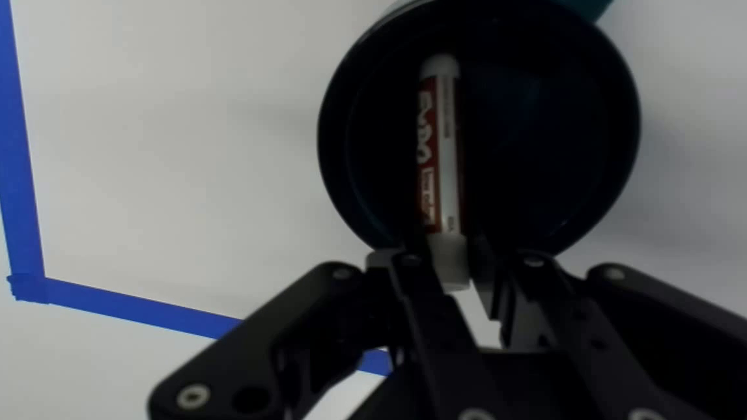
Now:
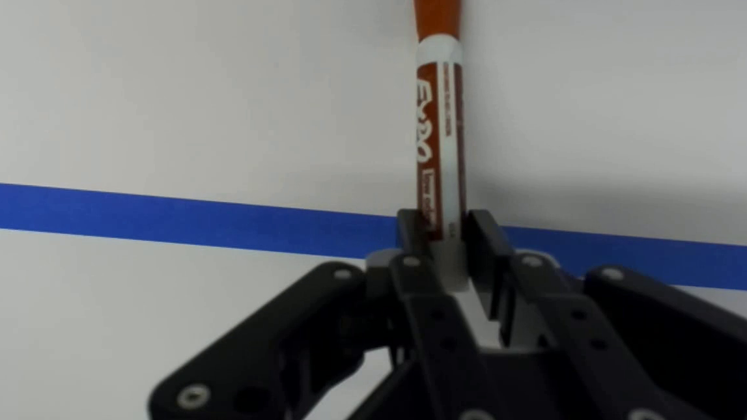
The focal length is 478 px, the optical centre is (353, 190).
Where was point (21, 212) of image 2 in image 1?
[156, 317]
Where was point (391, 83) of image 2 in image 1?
hidden
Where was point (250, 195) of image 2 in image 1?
hidden
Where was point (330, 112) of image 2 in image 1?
hidden
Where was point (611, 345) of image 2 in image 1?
on the gripper
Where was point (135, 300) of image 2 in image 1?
hidden
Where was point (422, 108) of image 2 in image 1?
moved
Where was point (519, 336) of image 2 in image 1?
on the gripper
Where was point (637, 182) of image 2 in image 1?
hidden
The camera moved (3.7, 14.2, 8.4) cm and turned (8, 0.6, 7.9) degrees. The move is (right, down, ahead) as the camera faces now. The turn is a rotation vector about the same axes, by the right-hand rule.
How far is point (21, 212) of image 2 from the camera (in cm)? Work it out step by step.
Same point in image 1: (156, 317)
Lens distortion: small
With the camera's turn undone = (156, 317) rotated by (-8, -0.6, -7.9) degrees = (165, 421)
Disparity in y = 421 - 212 = 209 px
Pixels from centre = 421 - 190 = 231 px
Depth = (focal length · move down - pixels from centre · move ahead) / disparity = (478 · 14.2 - 231 · 8.4) / 209 = (6787.6 - 1940.4) / 209 = 4847.2 / 209 = 23.2 cm
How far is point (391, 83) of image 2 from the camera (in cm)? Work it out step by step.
Same point in image 1: hidden, so can't triangulate
Depth by eye ≈ 20.5 cm
